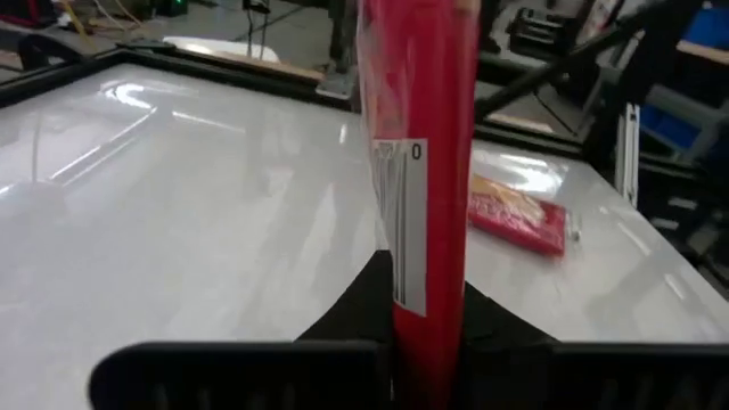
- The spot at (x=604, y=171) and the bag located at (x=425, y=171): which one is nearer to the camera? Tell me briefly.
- Going with the bag located at (x=425, y=171).
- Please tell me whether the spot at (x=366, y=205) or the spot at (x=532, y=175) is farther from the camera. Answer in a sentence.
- The more distant is the spot at (x=532, y=175).
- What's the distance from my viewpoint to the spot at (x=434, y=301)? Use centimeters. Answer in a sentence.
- I'd estimate 6.3 centimeters.
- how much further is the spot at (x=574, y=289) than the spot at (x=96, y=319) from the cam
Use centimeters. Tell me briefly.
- Looks like 11.2 centimeters.
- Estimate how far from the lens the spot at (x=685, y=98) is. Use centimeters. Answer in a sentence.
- The depth is 237.3 centimeters.
